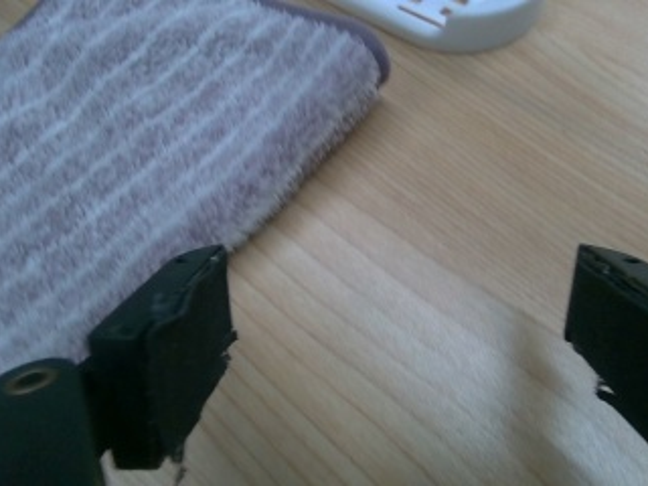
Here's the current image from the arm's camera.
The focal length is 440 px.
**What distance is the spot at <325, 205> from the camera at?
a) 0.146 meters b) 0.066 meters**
a

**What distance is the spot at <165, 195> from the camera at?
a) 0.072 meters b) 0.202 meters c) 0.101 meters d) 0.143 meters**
d

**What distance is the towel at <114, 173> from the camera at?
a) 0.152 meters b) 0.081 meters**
a

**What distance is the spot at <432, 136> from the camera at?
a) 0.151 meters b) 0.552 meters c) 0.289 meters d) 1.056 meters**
a

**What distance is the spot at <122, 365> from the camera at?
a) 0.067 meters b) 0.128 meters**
a

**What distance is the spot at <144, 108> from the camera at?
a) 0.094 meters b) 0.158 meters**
b

